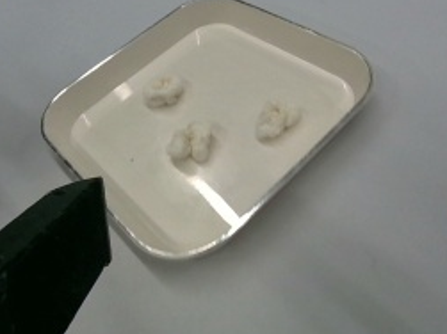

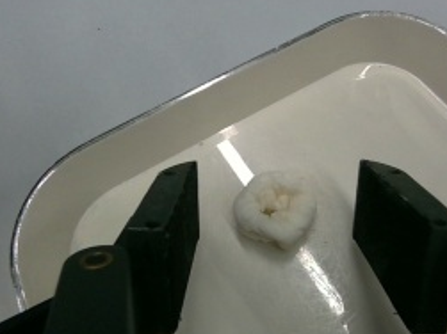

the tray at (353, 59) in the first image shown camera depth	20.4 cm
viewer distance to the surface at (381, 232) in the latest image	8.0 cm
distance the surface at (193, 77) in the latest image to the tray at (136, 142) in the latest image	4.2 cm
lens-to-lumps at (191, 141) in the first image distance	20.5 cm
